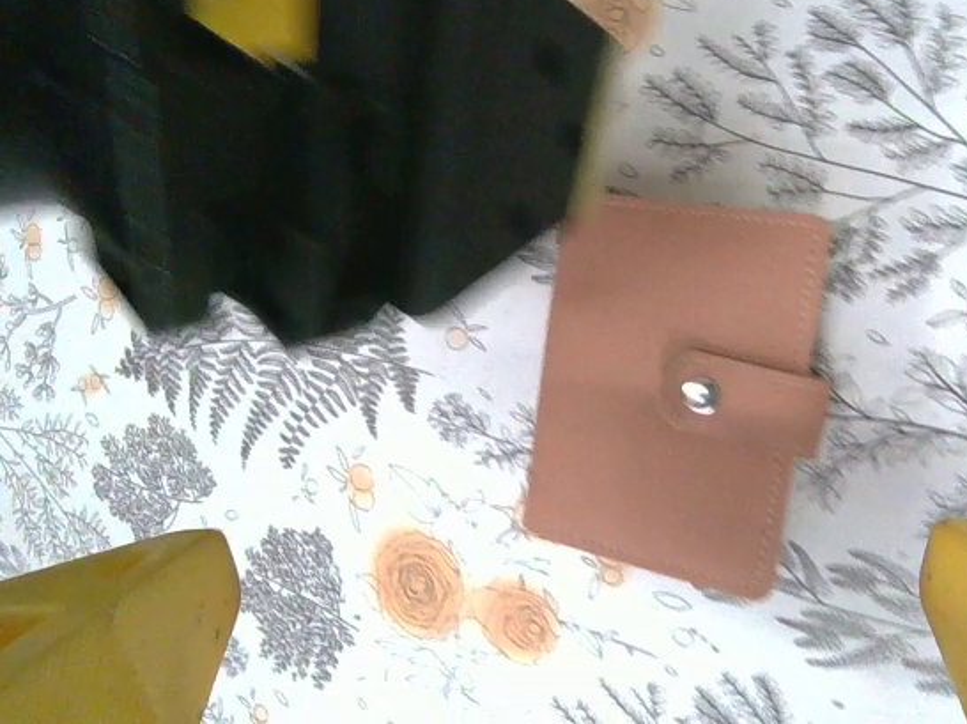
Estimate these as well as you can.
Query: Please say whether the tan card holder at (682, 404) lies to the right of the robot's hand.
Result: yep
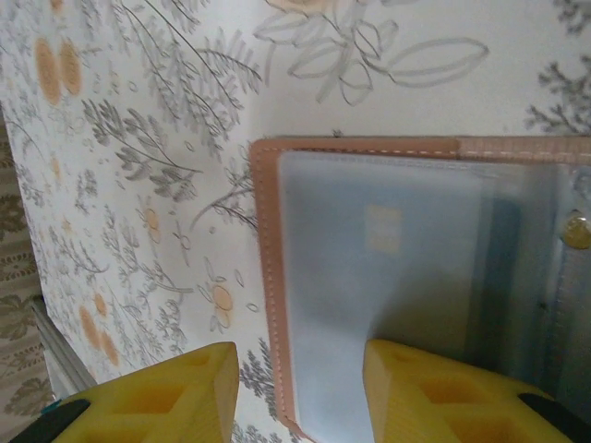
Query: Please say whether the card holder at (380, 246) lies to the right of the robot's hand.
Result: yep
